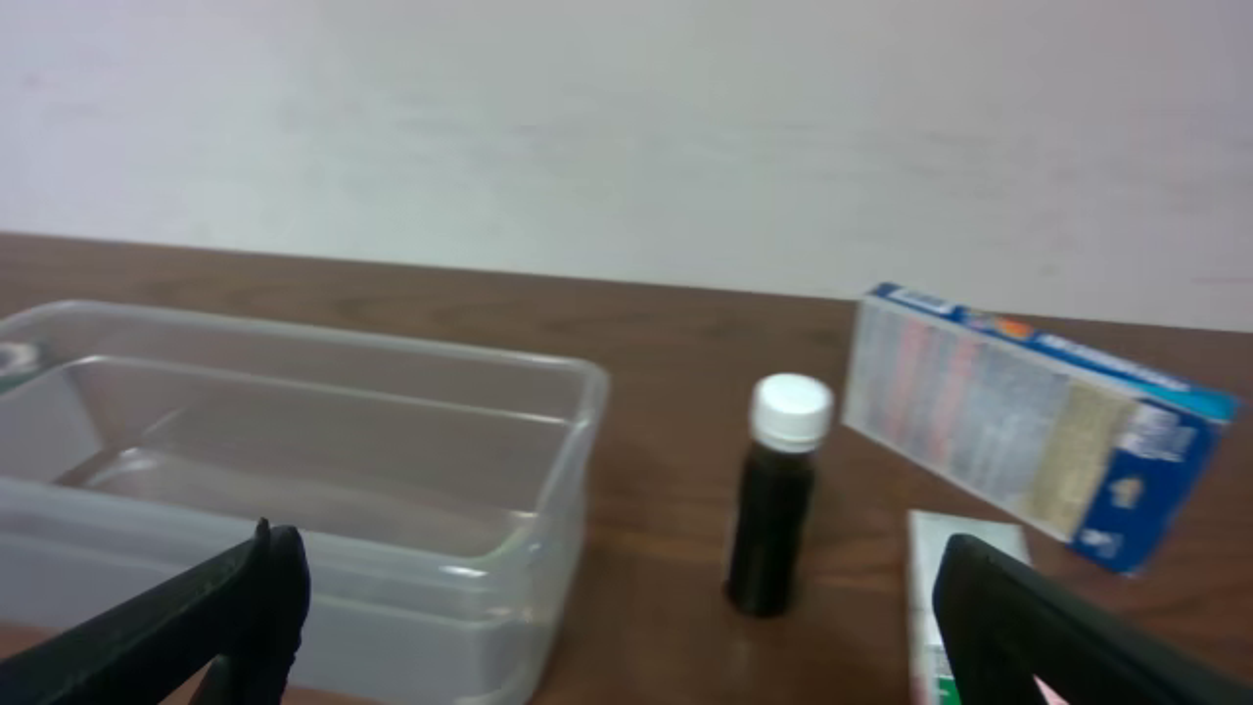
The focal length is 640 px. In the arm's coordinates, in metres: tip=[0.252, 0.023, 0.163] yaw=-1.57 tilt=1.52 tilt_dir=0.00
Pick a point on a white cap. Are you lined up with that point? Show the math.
White cap: at (793, 400)
Where the gripper would land if lowered vertically: below the image
Gap right in the image ≈ 0.065 m
Gap up in the image ≈ 0.144 m
Image right, in the arm's axes = (cos(yaw), sin(yaw)) = (cos(-1.57), sin(-1.57)) = (0.001, -1.000)
Image up, in the arm's axes = (-sin(yaw), cos(yaw)) = (1.000, 0.001)
Move = gap right * image right + gap up * image up = 0.065 * (0.001, -1.000) + 0.144 * (1.000, 0.001) = (0.144, -0.065) m
New position = tip + move = (0.252, 0.023) + (0.144, -0.065) = (0.396, -0.042) m
Distance to move = sqrt(0.144^2 + (-0.065)^2) = 0.158 m
Lined up (within 0.02 m)? 0.158 >= 0.02, so no
